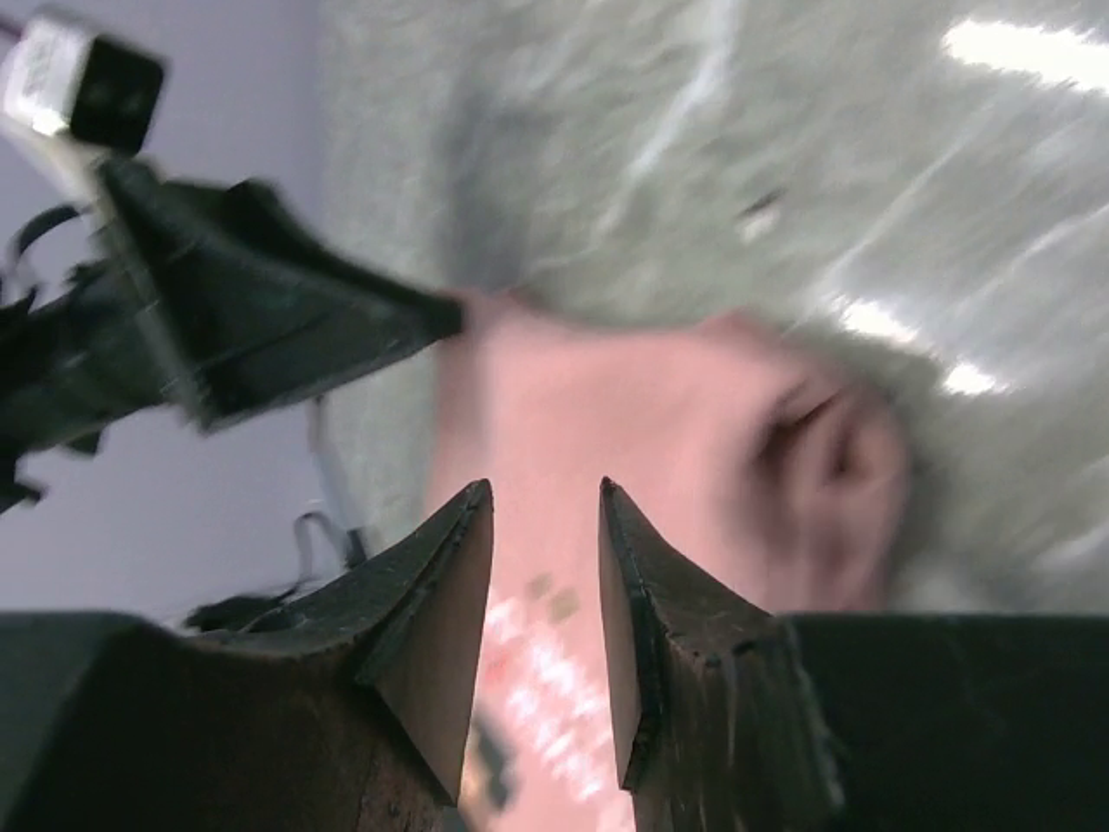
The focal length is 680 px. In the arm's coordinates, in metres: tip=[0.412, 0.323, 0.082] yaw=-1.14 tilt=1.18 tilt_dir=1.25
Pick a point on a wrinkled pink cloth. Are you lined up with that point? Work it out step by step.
Wrinkled pink cloth: pixel (765, 463)
Going straight down, the gripper lands at: (689, 471)
Offset right in the image: about 0.018 m
Offset up in the image: about 0.005 m
Image right, in the arm's axes = (cos(yaw), sin(yaw)) = (cos(-1.14), sin(-1.14)) = (0.418, -0.909)
Image up, in the arm's axes = (-sin(yaw), cos(yaw)) = (0.909, 0.418)
Move = offset right * image right + offset up * image up = 0.018 * (0.418, -0.909) + 0.005 * (0.909, 0.418) = (0.012, -0.014) m
Goal = tip + move = (0.412, 0.323) + (0.012, -0.014) = (0.424, 0.309) m
Distance to move = sqrt(0.012^2 + (-0.014)^2) = 0.018 m
Lined up (within 0.02 m)? 0.018 < 0.02, so yes
